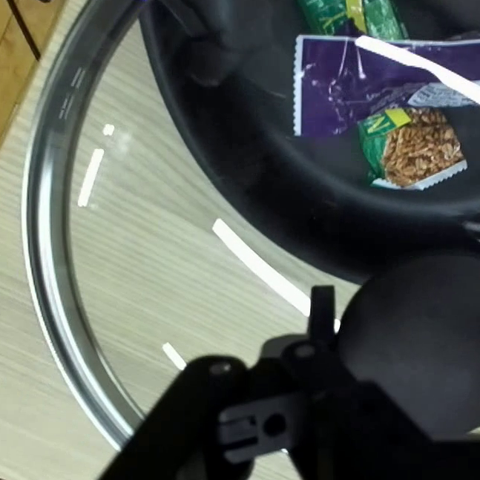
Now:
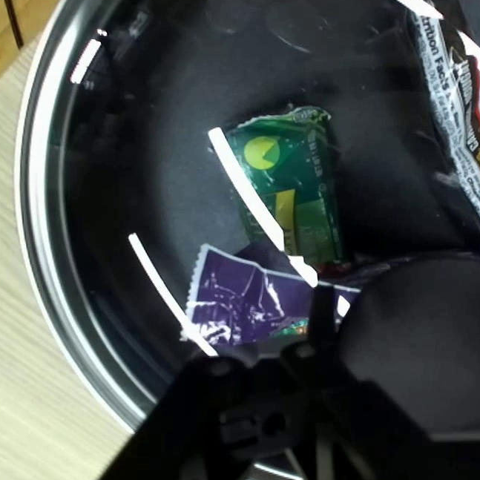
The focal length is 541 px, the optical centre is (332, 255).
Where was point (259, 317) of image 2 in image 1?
[356, 100]
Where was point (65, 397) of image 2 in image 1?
[194, 281]
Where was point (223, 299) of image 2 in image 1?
[323, 87]
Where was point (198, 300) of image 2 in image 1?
[300, 93]
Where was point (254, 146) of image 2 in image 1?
out of view
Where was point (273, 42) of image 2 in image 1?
out of view
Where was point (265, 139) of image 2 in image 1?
out of view
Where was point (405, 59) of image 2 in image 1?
out of view
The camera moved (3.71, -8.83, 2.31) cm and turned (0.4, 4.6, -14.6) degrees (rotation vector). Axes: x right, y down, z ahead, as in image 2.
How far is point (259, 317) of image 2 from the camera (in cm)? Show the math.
Match in image 1: (356, 100)
Lens distortion: small
Corrected for the turn = (356, 100) rotated by (-0.4, -4.6, 14.6) degrees = (351, 110)
Parallax in y = 110 − 317 = -207 px
Pixels from centre = 110 − 255 = -145 px
Depth = (focal length × move down − pixels from centre × move ahead) ÷ parallax = (541 × (-8.83) − (-145) × 2.31) ÷ (-207) = (-4777.03 − (-334.95)) ÷ (-207) = -4442.08 ÷ (-207) = 21.5 cm
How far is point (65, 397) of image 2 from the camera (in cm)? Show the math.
Match in image 1: (194, 281)
Lens distortion: small
Corrected for the turn = (194, 281) rotated by (-0.4, -4.6, 14.6) degrees = (144, 243)
Parallax in y = 243 − 397 = -154 px
Pixels from centre = 243 − 255 = -12 px
Depth = (focal length × move down − pixels from centre × move ahead) ÷ parallax = (541 × (-8.83) − (-12) × 2.31) ÷ (-154) = (-4777.03 − (-27.72)) ÷ (-154) = -4749.31 ÷ (-154) = 30.8 cm
